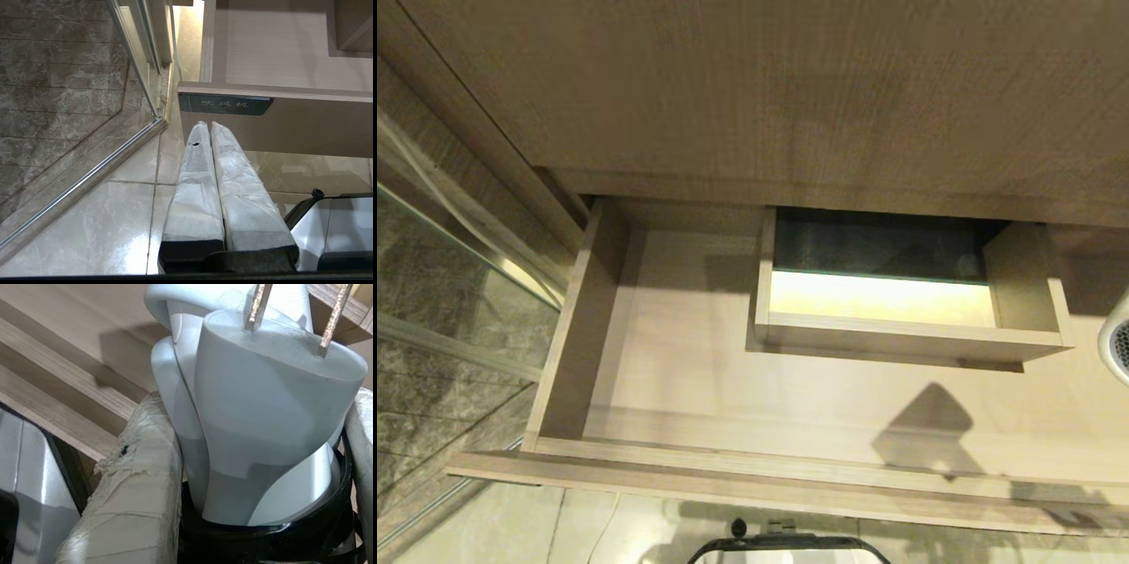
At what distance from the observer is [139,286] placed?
434 millimetres

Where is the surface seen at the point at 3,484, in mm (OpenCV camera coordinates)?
(-208, 69, 509)

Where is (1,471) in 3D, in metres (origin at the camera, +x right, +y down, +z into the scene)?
(-0.208, 0.054, 0.508)

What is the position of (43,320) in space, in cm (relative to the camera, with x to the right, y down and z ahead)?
(-14.3, -10.5, 44.6)

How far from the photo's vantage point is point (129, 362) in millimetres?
445

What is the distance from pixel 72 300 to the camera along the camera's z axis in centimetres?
44.0

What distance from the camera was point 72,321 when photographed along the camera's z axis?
443 mm

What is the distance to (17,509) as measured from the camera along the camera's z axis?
0.511 metres

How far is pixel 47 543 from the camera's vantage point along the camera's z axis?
520mm

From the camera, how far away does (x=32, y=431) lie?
513 mm

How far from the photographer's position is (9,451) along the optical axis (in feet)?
1.660

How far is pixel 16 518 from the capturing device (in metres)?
0.512
